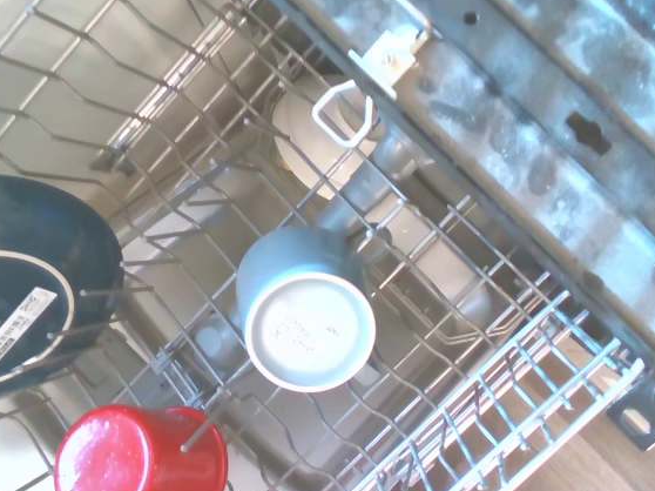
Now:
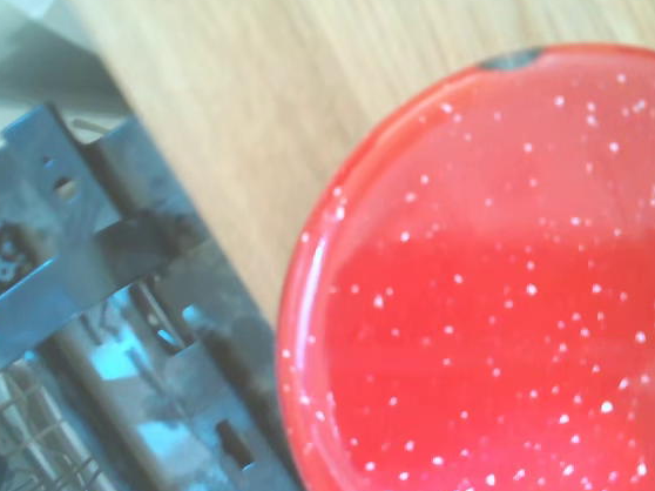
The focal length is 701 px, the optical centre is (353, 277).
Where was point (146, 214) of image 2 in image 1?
out of view
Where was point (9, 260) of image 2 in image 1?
out of view
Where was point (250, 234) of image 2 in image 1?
out of view
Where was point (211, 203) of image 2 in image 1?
out of view
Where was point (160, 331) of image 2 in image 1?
out of view
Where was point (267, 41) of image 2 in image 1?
out of view
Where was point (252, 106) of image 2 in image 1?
out of view
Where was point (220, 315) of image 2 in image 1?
out of view
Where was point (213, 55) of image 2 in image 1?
out of view
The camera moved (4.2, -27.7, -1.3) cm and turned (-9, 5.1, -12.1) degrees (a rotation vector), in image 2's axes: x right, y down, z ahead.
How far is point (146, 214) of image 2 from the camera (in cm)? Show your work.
In image 1: out of view, so can't triangulate
Depth by eye ~ 25.5 cm
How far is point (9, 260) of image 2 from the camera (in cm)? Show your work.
In image 1: out of view, so can't triangulate
Depth by eye ~ 26.6 cm
